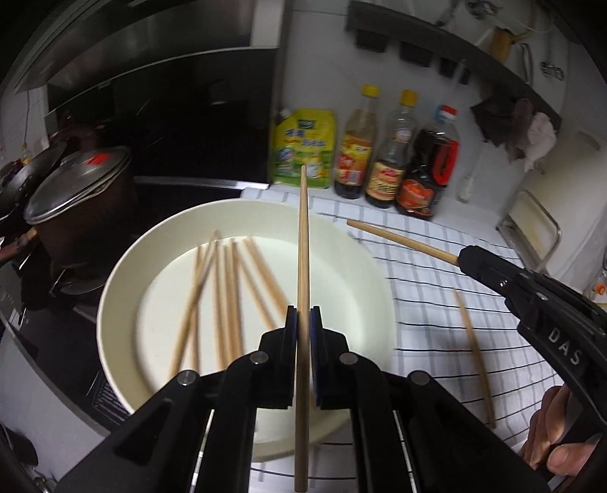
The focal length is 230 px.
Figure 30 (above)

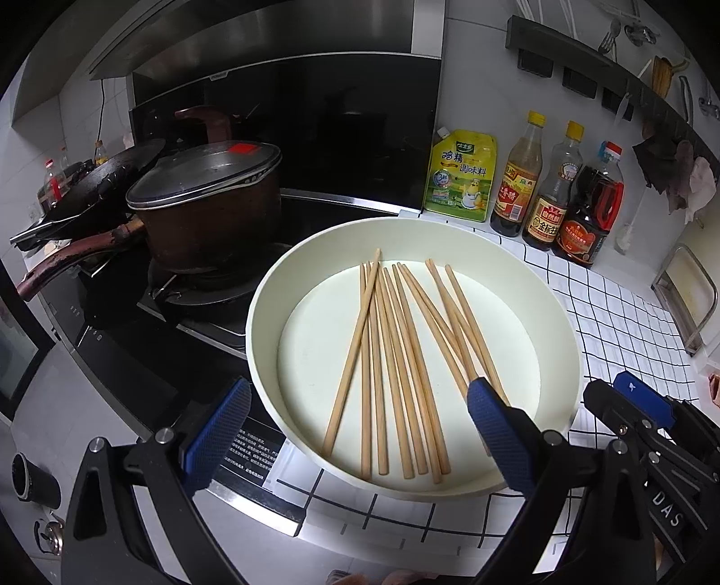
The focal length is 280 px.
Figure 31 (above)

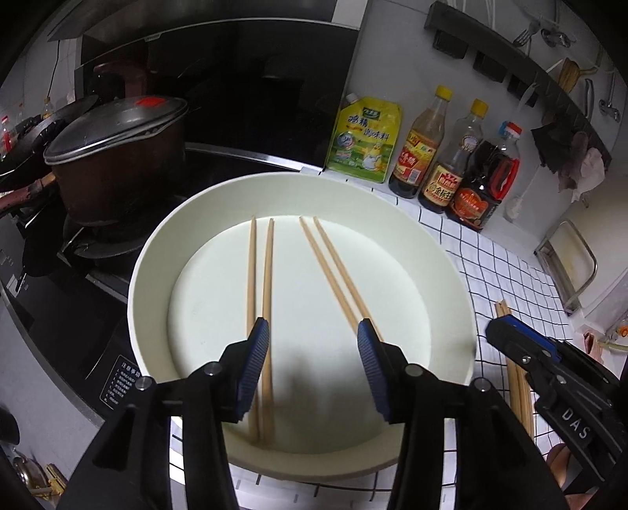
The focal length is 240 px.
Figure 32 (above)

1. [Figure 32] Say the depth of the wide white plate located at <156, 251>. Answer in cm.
Around 17.2 cm.
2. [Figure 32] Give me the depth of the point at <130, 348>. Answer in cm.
Around 17.4 cm.
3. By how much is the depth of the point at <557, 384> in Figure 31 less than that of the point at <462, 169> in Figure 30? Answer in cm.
25.7 cm.
